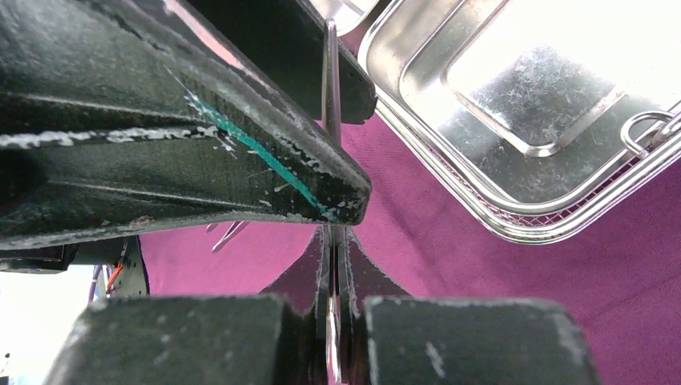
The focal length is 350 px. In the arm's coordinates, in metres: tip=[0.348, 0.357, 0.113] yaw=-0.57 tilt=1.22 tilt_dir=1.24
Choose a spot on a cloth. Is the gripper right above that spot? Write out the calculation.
Cloth: pixel (609, 272)
Going straight down, the gripper lands at: (335, 232)
Gap right in the picture ≈ 0.098 m
Gap up in the picture ≈ -0.016 m
Picture right, in the arm's axes = (cos(yaw), sin(yaw)) = (cos(-0.57), sin(-0.57)) = (0.842, -0.540)
Picture up, in the arm's axes = (-sin(yaw), cos(yaw)) = (0.540, 0.842)
Move = gap right × picture right + gap up × picture up = 0.098 × (0.842, -0.540) + (-0.016) × (0.540, 0.842) = (0.074, -0.066) m
Target = tip + move = (0.348, 0.357) + (0.074, -0.066) = (0.422, 0.291) m
Distance to move = √(0.074² + (-0.066)²) = 0.099 m
Lined up (within 0.02 m)? 0.099 ≥ 0.02, so no
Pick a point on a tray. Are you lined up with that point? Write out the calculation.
Tray: pixel (516, 91)
Going straight down, the gripper lands at: (335, 232)
Gap right in the picture ≈ 0.071 m
Gap up in the picture ≈ 0.089 m
Picture right, in the arm's axes = (cos(yaw), sin(yaw)) = (cos(-0.57), sin(-0.57)) = (0.842, -0.540)
Picture up, in the arm's axes = (-sin(yaw), cos(yaw)) = (0.540, 0.842)
Move = gap right × picture right + gap up × picture up = 0.071 × (0.842, -0.540) + 0.089 × (0.540, 0.842) = (0.108, 0.037) m
Target = tip + move = (0.348, 0.357) + (0.108, 0.037) = (0.456, 0.394) m
Distance to move = √(0.108² + 0.037²) = 0.114 m
Lined up (within 0.02 m)? 0.114 ≥ 0.02, so no
